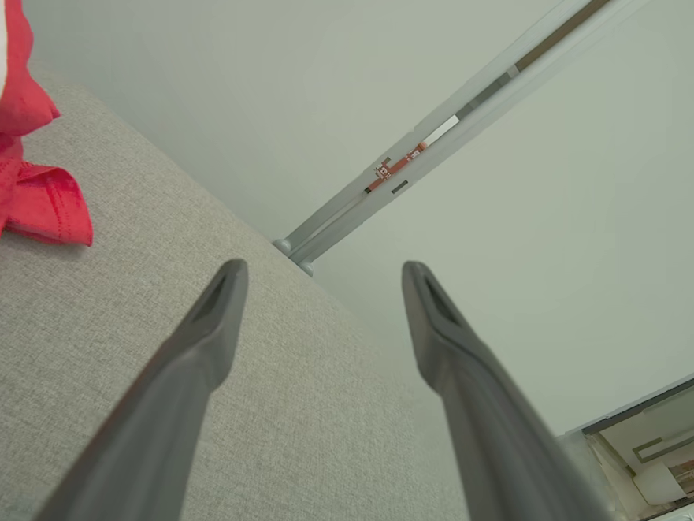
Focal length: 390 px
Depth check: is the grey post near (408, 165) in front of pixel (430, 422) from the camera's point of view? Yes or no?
no
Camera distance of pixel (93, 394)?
18.8 centimetres
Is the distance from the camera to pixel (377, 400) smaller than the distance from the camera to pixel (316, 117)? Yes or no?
yes
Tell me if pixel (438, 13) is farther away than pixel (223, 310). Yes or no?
yes
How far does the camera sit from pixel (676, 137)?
71.6 centimetres
